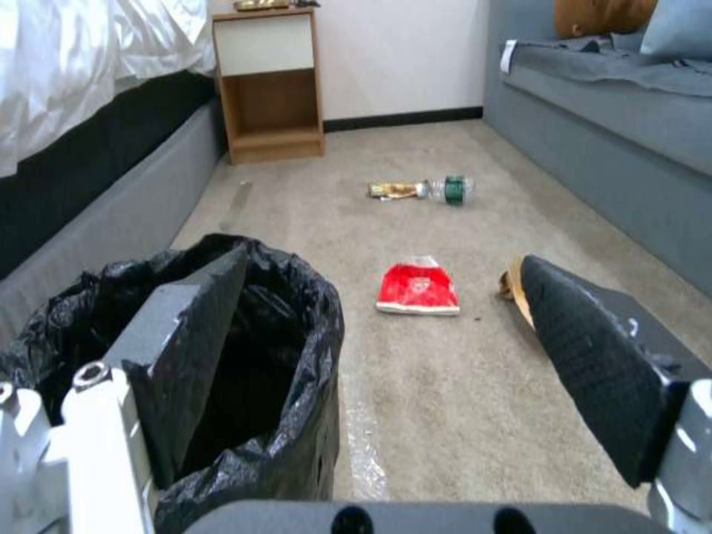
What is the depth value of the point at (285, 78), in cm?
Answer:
approximately 163.9 cm
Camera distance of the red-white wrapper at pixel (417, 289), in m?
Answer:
approximately 0.763 m
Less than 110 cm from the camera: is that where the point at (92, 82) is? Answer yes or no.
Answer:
yes
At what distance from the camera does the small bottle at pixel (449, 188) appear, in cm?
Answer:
approximately 110.9 cm
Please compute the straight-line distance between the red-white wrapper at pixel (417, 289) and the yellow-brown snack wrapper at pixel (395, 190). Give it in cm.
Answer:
approximately 48.8 cm
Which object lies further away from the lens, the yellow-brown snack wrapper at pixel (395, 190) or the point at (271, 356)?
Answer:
the yellow-brown snack wrapper at pixel (395, 190)
